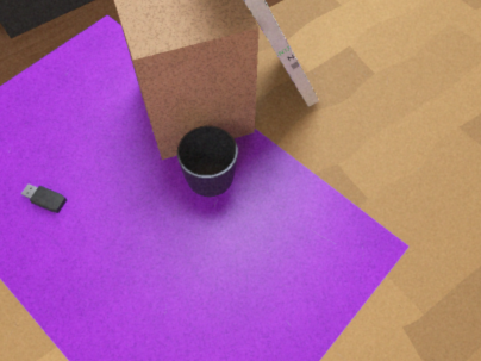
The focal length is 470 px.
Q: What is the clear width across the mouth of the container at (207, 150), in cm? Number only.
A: 5.2
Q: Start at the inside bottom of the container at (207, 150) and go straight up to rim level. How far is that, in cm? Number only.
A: 4.3
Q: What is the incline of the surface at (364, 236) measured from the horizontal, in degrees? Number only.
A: 0
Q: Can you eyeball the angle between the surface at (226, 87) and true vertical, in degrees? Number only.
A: 0
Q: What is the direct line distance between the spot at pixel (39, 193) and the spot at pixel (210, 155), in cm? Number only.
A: 16.6
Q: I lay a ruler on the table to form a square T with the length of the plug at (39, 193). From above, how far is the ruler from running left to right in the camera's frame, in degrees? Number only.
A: 67
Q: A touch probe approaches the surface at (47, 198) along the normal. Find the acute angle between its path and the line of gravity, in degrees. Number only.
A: 0
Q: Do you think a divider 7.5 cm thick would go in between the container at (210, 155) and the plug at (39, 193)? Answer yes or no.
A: yes
